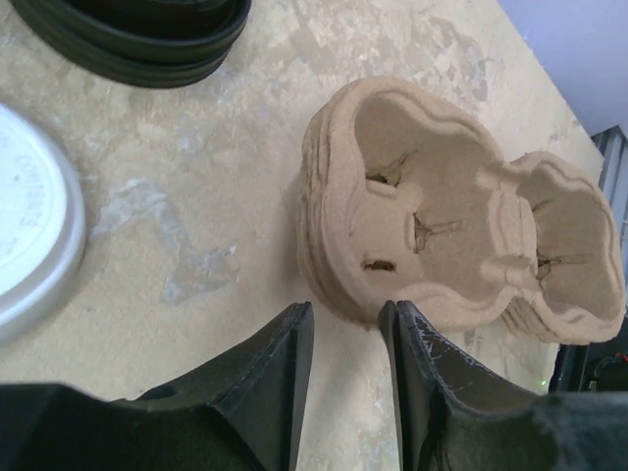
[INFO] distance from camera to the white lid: 129 millimetres.
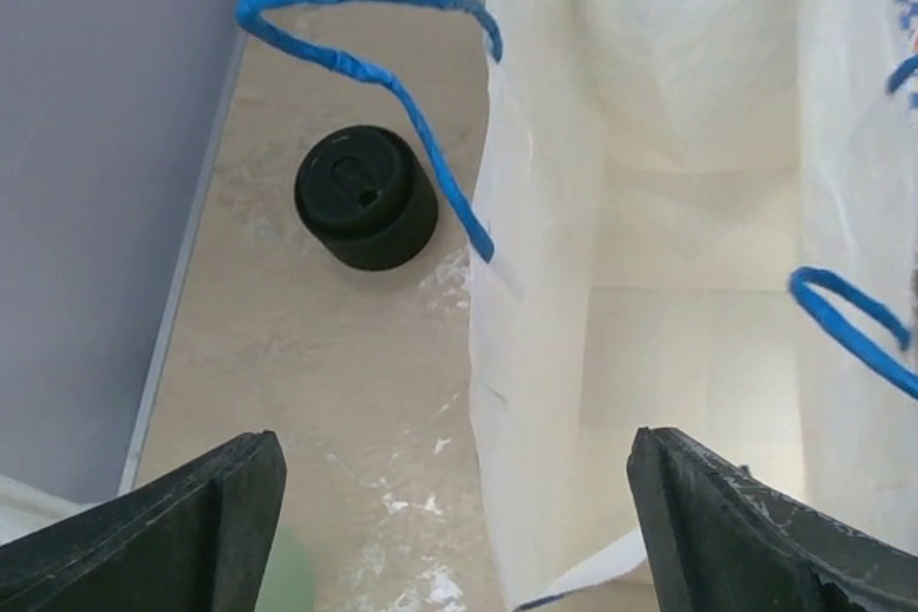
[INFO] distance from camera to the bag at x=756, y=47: 302 millimetres.
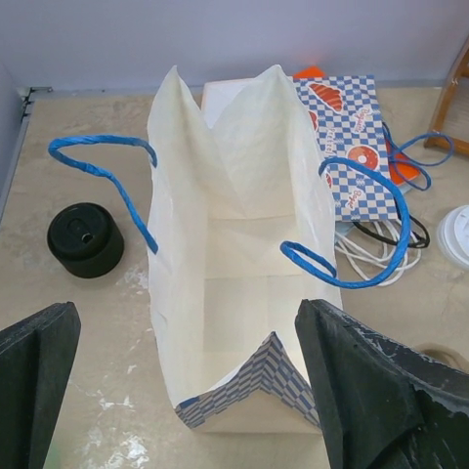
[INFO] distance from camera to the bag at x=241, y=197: 477 millimetres.
